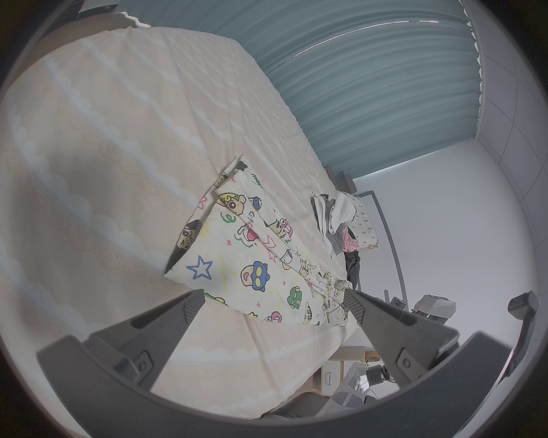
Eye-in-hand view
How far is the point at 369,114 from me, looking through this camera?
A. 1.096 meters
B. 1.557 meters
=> A
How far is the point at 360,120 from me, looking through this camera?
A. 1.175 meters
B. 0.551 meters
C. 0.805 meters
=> A
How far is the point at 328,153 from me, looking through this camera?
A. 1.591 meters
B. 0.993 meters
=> A
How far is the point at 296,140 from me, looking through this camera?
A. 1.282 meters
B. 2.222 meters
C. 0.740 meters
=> C
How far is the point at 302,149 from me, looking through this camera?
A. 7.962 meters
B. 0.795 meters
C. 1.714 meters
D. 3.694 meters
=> B
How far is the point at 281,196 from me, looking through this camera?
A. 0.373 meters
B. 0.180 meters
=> A
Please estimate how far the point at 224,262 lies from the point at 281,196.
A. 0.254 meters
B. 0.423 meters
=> A
